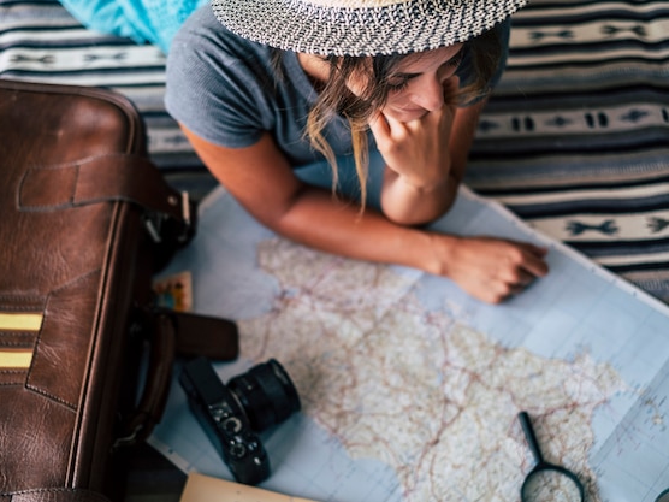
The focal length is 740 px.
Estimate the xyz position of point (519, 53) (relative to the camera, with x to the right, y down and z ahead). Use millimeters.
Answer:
(361, -386, 1447)

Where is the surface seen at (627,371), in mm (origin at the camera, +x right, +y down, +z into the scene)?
(430, 177, 1088)

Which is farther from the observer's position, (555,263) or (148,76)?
(148,76)

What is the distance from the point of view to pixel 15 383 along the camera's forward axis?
87cm

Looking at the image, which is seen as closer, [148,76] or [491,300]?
[491,300]

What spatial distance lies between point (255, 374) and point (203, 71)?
0.42m

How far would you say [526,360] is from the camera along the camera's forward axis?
1.11 meters

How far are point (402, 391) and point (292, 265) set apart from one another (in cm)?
28

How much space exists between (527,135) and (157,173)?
683 millimetres

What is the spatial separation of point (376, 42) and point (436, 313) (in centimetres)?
58

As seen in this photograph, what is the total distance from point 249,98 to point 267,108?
30mm

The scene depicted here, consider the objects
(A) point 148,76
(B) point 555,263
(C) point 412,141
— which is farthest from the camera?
(A) point 148,76

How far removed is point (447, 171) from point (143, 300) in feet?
1.62

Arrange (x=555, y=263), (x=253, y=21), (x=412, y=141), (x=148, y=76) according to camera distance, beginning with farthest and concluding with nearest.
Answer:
(x=148, y=76)
(x=555, y=263)
(x=412, y=141)
(x=253, y=21)

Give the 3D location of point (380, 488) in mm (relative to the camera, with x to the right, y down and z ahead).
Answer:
(65, 331, 1028)

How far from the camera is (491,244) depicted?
3.83 ft

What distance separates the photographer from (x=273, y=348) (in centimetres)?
114

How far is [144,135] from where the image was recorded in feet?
3.59

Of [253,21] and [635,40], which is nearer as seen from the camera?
[253,21]

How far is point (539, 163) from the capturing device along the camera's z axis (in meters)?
1.32

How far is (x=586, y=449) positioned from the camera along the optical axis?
1.03 meters

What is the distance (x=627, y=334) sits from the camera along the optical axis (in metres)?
1.12

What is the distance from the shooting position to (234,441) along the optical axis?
99cm
